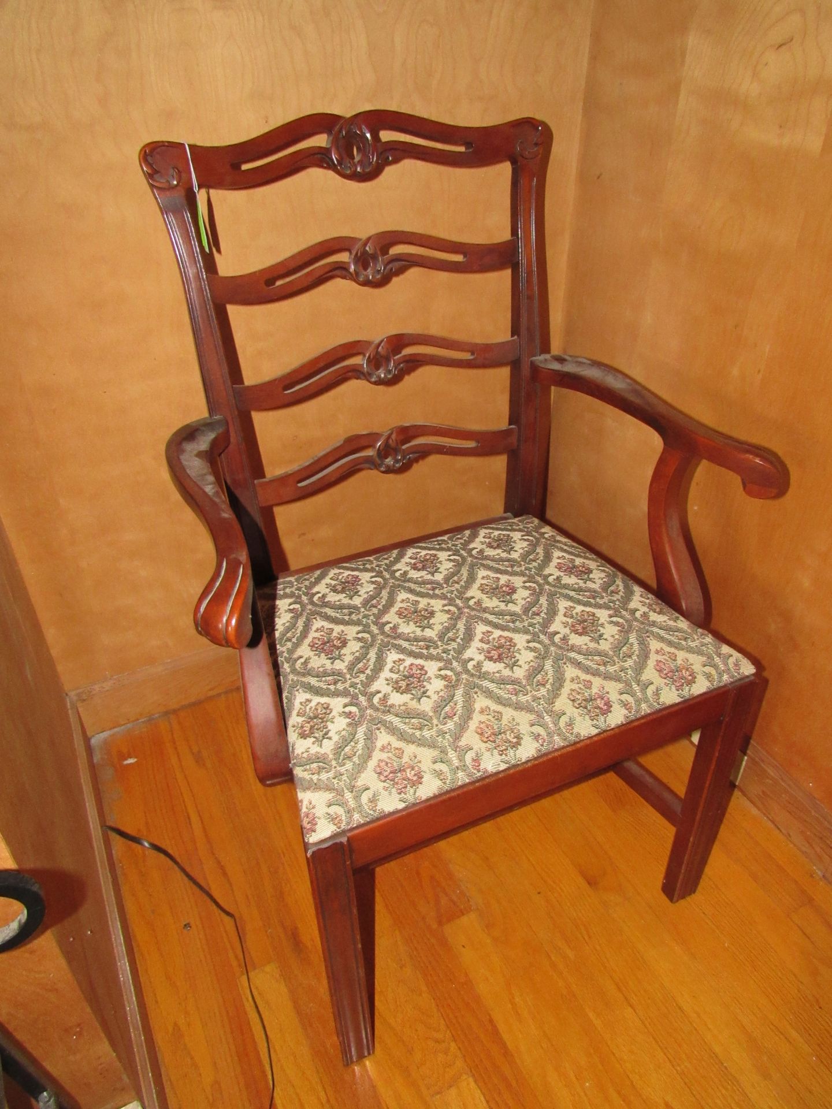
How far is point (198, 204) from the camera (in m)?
0.95
